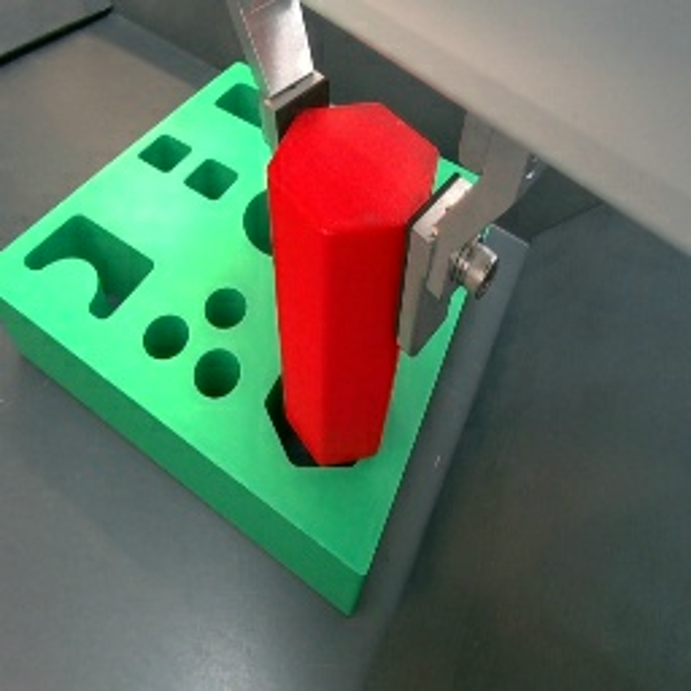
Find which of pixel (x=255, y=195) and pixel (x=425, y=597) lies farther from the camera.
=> Pixel (x=255, y=195)
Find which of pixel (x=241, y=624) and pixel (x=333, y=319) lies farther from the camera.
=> Pixel (x=241, y=624)
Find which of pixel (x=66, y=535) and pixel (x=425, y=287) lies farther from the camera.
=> Pixel (x=66, y=535)
